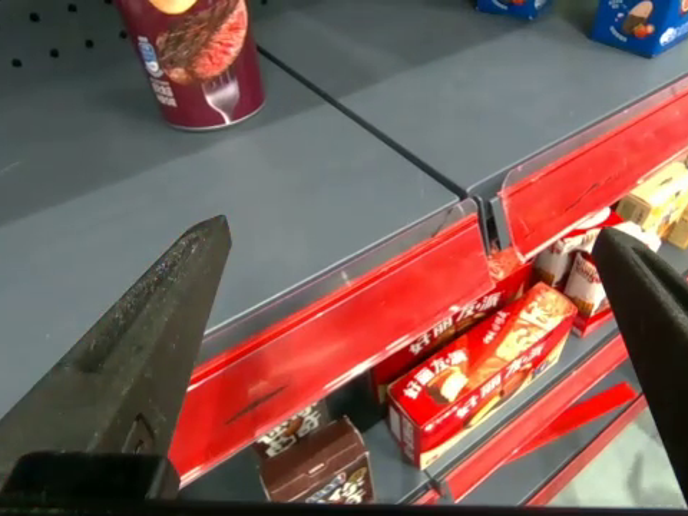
Operator: From where the camera sits, does point (79, 447) lie nearer than point (602, 178)? Write 1 for yes and 0 for no.
Robot: 1
Operator: Could you estimate how far point (33, 294) is from the camera in inches? Just the number.
Robot: 8.1
Operator: If I drew a straight line from point (652, 79) to point (400, 103), how long would it be in inches? Just the number.
Robot: 6.7
Operator: How far is point (363, 230) from me, looking through this camera in inches? Just the number.
Robot: 8.3
Operator: What depth would a depth sensor at the camera report for point (522, 237) in inches? Just the number.
Robot: 9.8
Operator: Give me the range from the camera to point (400, 103). (in inches) Just the number.
Robot: 11.1
Operator: Can you tell how far point (652, 79) is from the camera in inches? Just the number.
Robot: 11.6
Operator: Any idea how far point (522, 237) is from point (602, 178) in inches? Just the number.
Robot: 2.9
